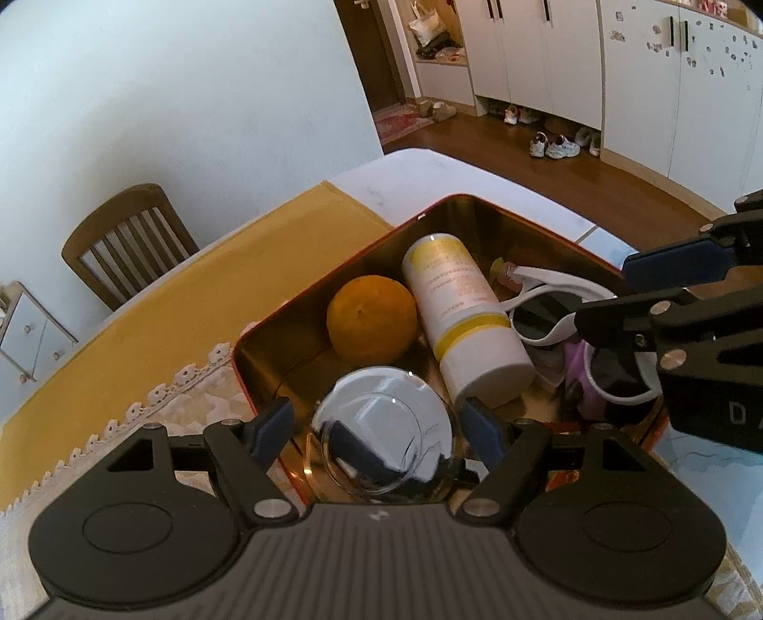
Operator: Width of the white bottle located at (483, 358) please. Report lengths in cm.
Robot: 4.1
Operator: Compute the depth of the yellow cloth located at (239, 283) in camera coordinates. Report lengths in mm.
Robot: 329
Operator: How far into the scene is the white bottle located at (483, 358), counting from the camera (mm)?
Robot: 158
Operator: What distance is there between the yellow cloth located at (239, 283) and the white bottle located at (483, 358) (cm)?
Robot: 25.6
